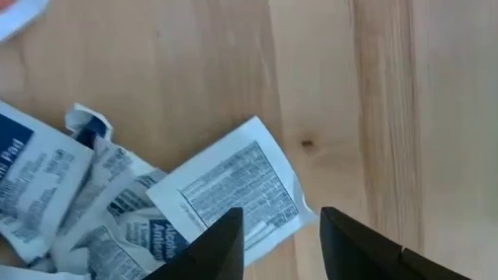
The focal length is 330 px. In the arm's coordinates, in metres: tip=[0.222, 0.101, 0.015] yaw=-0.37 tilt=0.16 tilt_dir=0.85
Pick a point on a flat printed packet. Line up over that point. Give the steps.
Flat printed packet: pixel (237, 189)
Where the gripper would land: (281, 198)
Gap right in the image ≈ -0.018 m
Gap up in the image ≈ 0.005 m
Image right, in the arm's axes = (cos(yaw), sin(yaw)) = (cos(-0.37), sin(-0.37)) = (0.932, -0.362)
Image up, in the arm's axes = (-sin(yaw), cos(yaw)) = (0.362, 0.932)
Move = gap right · image right + gap up · image up = -0.018 · (0.932, -0.362) + 0.005 · (0.362, 0.932) = (-0.015, 0.011) m
Goal = tip + move = (0.222, 0.101) + (-0.015, 0.011) = (0.207, 0.112) m
Distance to move = √((-0.015)² + 0.011²) = 0.019 m
Lined up before moving (within 0.02 m)? 0.019 < 0.02, so yes
